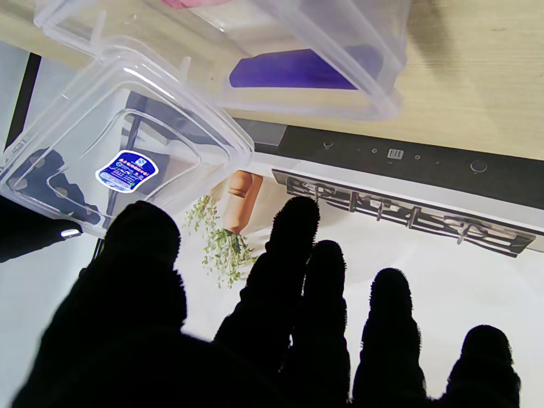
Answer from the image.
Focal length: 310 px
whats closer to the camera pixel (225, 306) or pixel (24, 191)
pixel (24, 191)
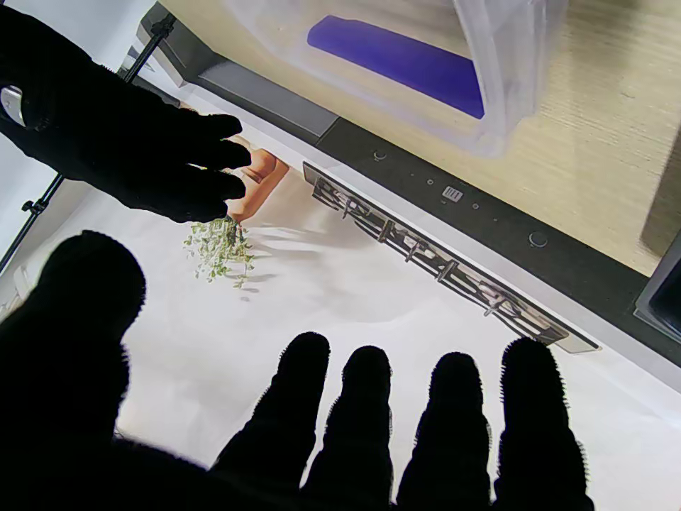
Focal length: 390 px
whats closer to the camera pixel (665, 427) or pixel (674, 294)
pixel (674, 294)
